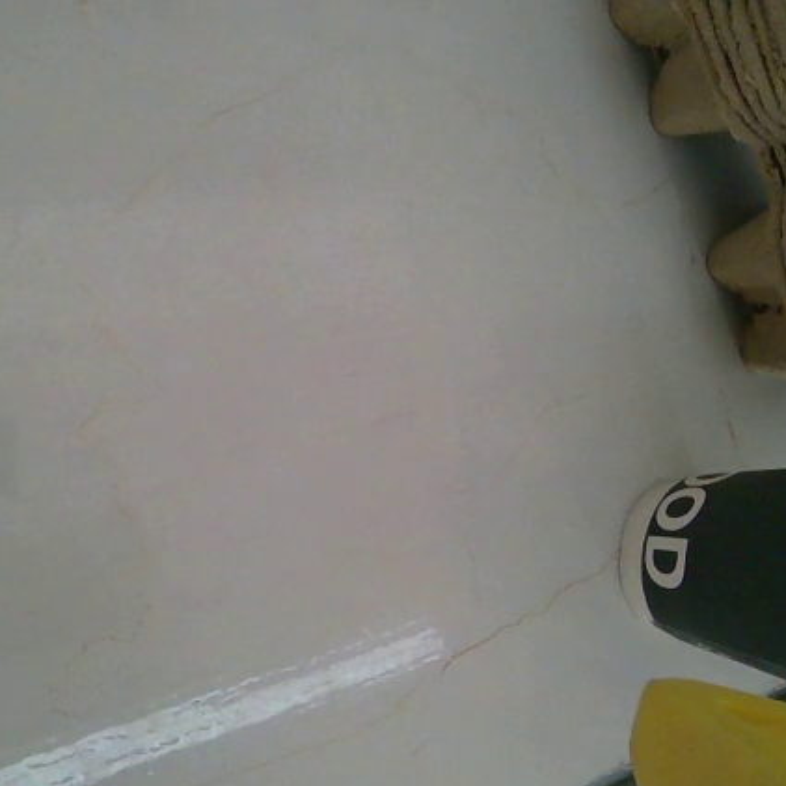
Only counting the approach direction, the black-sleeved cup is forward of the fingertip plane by 12 cm.
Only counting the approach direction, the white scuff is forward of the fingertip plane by 7 cm.
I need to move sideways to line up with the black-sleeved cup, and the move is 14 cm to the right.
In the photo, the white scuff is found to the left of the gripper.
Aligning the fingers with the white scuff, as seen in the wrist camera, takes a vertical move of 9 cm down.
